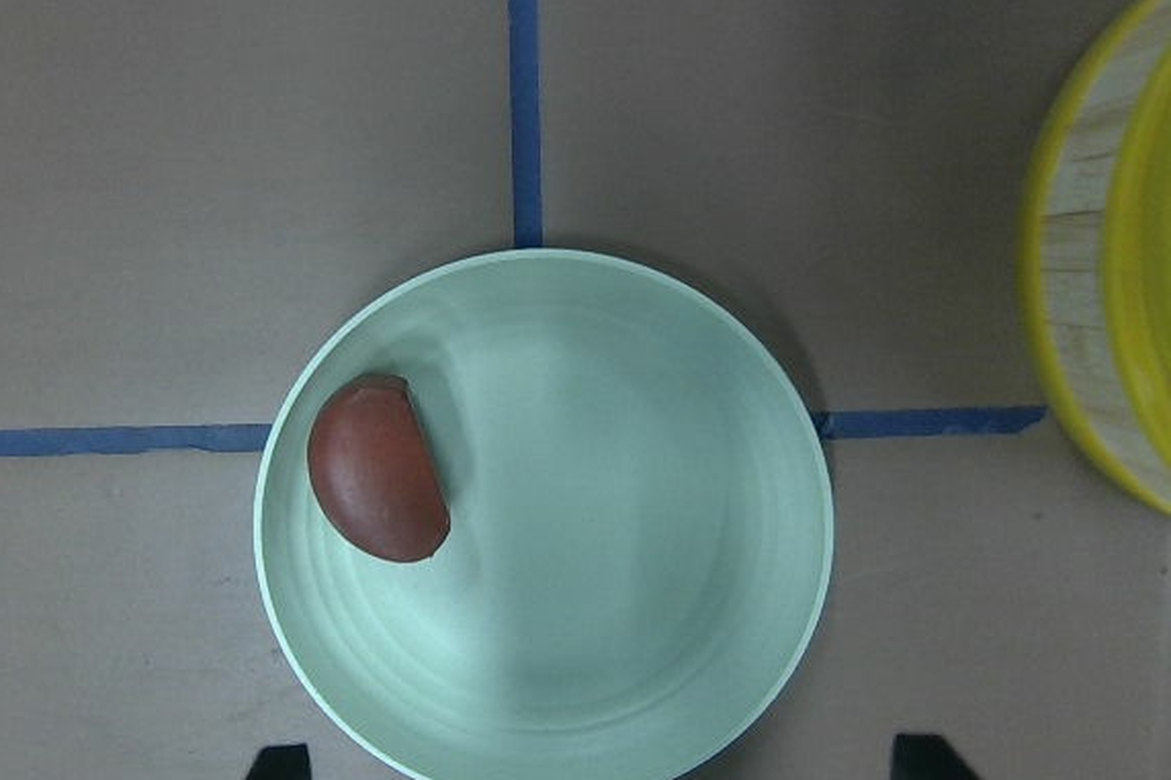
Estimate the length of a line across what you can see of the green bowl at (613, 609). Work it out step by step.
True size ≈ 19.9 cm
Edges: (254, 528), (832, 528)
Apparent size = 832 − 254 = 578 px
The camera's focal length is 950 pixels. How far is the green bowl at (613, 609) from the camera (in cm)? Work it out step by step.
Depth = focal length × true size ÷ apparent size = 950 × 19.9 ÷ 578 = 32.7 cm
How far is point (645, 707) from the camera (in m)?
0.355
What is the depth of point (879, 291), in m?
0.338
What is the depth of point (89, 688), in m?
0.364
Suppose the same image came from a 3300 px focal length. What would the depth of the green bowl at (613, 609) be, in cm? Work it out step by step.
Depth = focal length × true size ÷ apparent size = 3300 × 19.9 ÷ 578 = 113.6 cm
